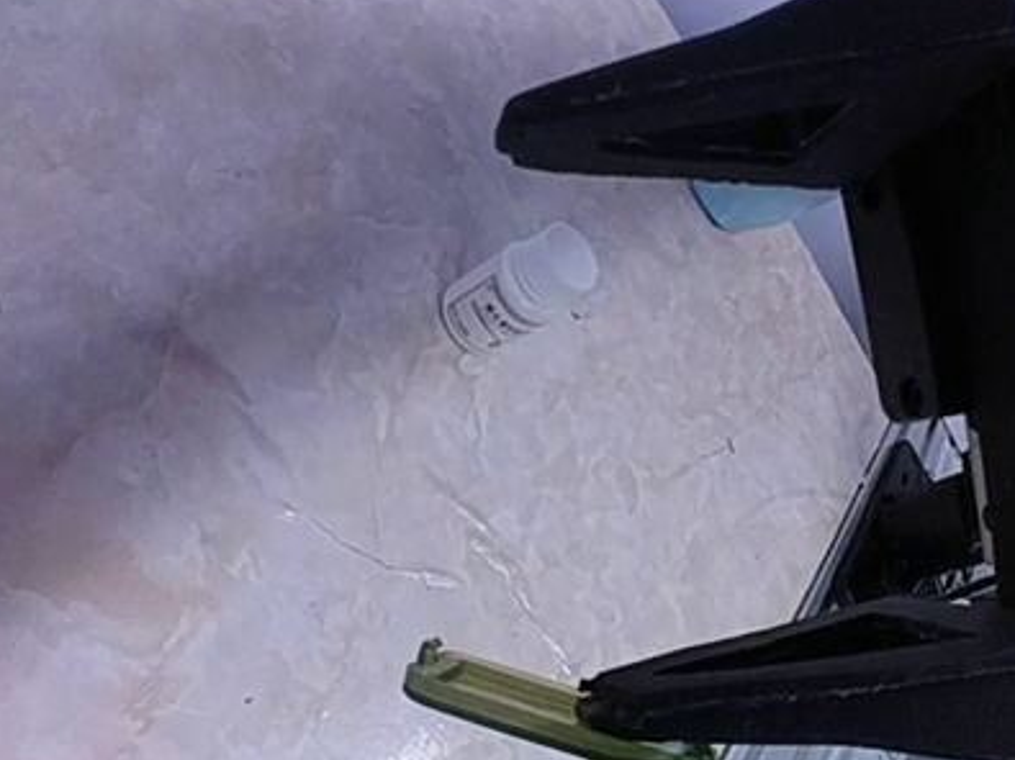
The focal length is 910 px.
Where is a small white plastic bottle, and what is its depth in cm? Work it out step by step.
Position in the image: (522, 286)
Edges: (453, 333), (590, 244)
Apparent span = √((590 − 453)² + (333 − 244)²) = 163 px
Actual span ≈ 6.5 cm
Distance from the camera = focal length × actual span ÷ apparent span = 910 × 6.5 ÷ 163 = 36.3 cm
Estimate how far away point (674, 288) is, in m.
0.51
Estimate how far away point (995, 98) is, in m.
0.14
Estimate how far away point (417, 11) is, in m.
0.42
